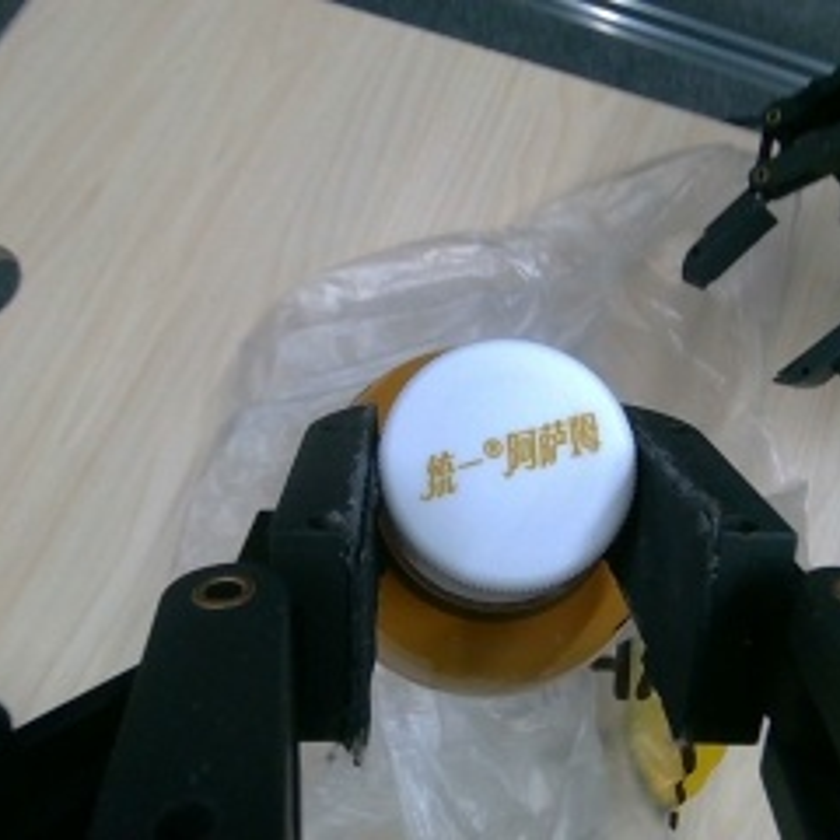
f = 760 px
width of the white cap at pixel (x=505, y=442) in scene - 3 cm.
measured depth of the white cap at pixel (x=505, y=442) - 9 cm.
